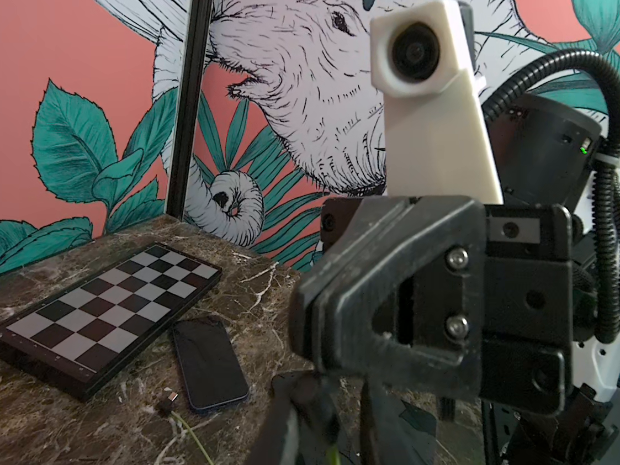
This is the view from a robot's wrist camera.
The lateral correction needed for the black phone near column 213, row 380 is to the left.
Measured along the approach axis, the fingertips are short of the black phone near column 213, row 380 by twenty-five centimetres.
